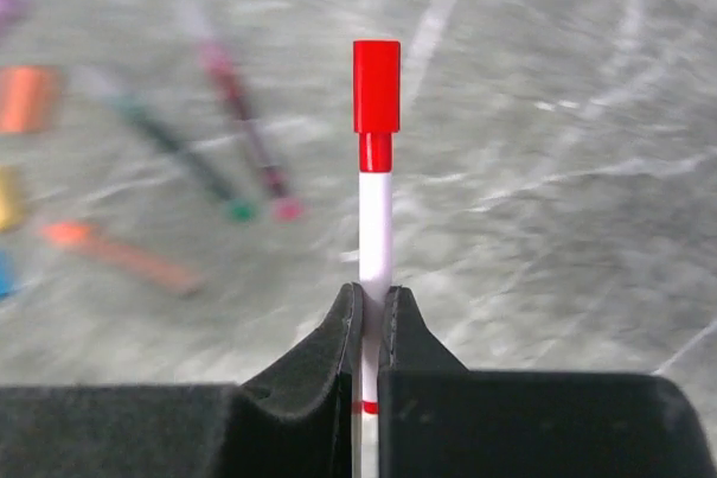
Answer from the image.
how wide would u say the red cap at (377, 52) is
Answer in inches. approx. 0.5 in
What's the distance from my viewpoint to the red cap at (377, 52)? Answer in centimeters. approx. 12.8 cm
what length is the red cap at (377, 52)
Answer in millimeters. approx. 33 mm
